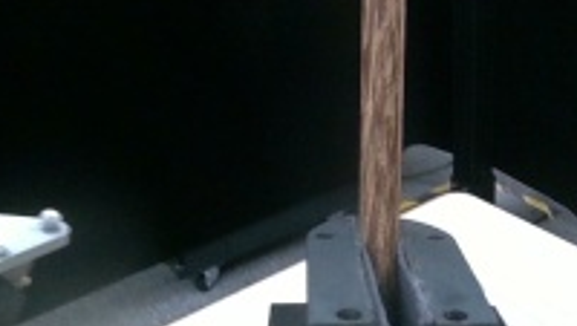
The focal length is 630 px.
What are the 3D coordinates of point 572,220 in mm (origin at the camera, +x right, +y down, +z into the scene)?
(790, 160, 1693)

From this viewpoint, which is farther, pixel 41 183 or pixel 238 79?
pixel 238 79

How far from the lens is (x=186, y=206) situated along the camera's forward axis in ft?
4.747

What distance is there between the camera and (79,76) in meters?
1.213

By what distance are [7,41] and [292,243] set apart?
34.05 inches

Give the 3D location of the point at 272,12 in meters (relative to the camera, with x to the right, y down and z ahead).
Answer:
(-0.032, -0.319, 1.396)

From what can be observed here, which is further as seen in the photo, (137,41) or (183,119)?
(183,119)

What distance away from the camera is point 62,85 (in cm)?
120.0

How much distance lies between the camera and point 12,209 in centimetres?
122.5

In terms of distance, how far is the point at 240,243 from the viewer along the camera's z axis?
1.556 m

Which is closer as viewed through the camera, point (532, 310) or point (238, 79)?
point (532, 310)

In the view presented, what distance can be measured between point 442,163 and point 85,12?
110.1 cm

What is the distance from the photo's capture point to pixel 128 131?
1.302 m

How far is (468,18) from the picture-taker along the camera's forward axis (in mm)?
1539

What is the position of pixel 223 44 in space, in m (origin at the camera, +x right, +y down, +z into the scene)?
(-0.134, -0.244, 1.356)

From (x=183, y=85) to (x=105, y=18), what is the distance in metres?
0.205

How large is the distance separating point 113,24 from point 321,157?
0.631 metres

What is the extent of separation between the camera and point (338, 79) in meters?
1.558

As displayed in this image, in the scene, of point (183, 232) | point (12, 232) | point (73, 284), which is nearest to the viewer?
point (12, 232)

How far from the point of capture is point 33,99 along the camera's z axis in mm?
1180

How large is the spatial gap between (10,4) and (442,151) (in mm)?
1195

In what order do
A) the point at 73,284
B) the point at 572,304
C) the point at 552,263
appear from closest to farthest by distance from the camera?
the point at 572,304 < the point at 552,263 < the point at 73,284

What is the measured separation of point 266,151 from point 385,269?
4.690 ft
